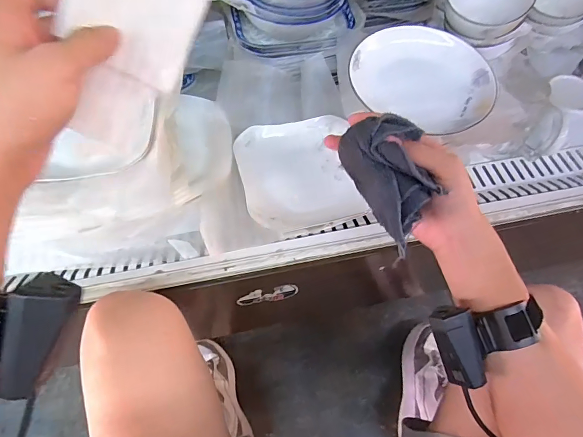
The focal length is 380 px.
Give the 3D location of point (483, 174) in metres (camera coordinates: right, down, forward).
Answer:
(0.292, -0.067, 0.565)

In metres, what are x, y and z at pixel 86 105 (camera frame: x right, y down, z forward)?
(-0.140, -0.077, 0.272)

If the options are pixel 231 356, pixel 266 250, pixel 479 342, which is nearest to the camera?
pixel 479 342

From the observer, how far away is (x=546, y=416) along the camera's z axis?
1.018 feet

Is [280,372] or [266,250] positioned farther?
[280,372]

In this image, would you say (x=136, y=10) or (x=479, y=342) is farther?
(x=479, y=342)

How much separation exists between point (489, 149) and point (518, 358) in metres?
0.36

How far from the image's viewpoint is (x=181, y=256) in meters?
0.50

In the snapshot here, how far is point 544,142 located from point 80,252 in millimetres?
663

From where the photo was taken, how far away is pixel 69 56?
0.22m

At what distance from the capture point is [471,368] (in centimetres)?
32.5

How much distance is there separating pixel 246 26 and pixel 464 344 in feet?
1.72

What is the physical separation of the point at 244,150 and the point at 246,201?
0.288 feet

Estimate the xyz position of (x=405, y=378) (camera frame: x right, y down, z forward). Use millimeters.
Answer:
(245, 342, 804)

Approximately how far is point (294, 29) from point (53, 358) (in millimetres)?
517

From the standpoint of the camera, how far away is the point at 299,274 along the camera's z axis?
3.179 feet

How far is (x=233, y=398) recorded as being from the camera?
0.80 meters

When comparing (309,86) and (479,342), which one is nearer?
(479,342)

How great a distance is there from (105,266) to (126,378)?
0.563 ft

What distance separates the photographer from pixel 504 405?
336 mm

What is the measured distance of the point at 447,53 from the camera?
0.54 m

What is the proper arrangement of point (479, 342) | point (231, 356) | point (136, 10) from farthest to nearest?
1. point (231, 356)
2. point (479, 342)
3. point (136, 10)

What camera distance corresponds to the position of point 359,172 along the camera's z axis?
34.0cm
